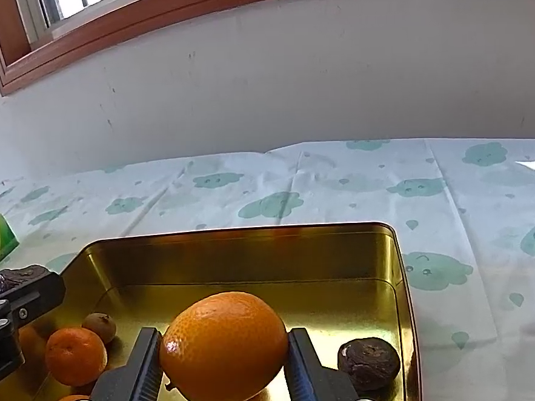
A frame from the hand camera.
If you tore the picture into two strips with a vertical tear separating the tangerine at x=74, y=351 from the large orange at x=226, y=346, which strip would the tangerine at x=74, y=351 be on, the right or left strip?
Answer:
left
If the large orange at x=226, y=346 slides left in the image, does the sideways gap between it and the tangerine at x=74, y=351 get smaller?
Answer:
yes
